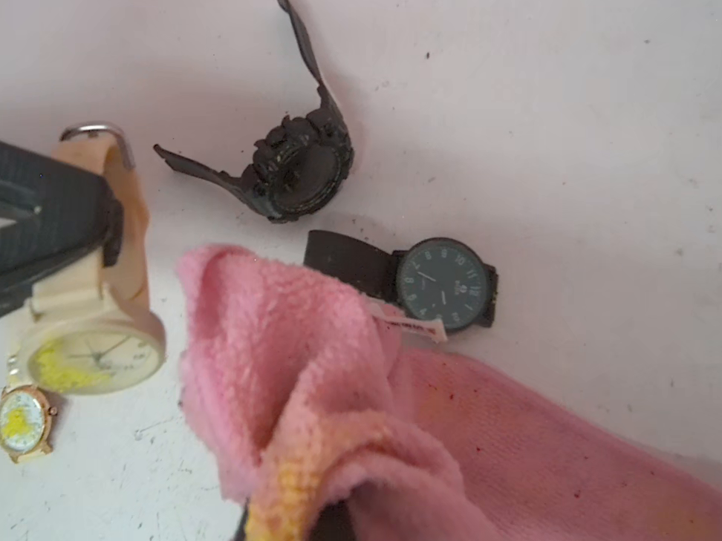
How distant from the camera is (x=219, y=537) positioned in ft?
0.74

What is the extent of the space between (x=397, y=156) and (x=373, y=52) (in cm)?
6.8

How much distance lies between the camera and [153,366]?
0.13 metres

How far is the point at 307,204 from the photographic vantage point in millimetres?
250

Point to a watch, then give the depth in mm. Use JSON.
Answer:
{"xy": [95, 352], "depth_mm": 116}

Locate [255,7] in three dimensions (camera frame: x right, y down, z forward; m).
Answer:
(-0.072, -0.166, 0.315)

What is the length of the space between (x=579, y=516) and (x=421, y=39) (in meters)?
0.22

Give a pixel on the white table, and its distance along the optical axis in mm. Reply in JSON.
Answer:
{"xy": [615, 78], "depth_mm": 252}

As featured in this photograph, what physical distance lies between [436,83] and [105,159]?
0.20 m

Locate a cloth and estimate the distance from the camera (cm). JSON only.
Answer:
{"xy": [282, 324], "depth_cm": 9.3}

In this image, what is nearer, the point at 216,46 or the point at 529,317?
the point at 529,317

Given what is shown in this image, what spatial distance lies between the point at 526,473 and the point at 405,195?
12.4 cm

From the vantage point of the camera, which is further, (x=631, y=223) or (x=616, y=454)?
(x=631, y=223)

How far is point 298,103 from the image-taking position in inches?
11.18

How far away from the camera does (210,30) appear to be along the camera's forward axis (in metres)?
0.32

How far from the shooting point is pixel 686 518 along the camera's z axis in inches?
7.45

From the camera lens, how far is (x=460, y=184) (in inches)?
9.91

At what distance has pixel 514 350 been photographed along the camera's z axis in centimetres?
22.7

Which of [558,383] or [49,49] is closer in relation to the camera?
[558,383]

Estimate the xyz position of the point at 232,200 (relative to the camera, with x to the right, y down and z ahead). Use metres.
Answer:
(-0.074, -0.038, 0.274)
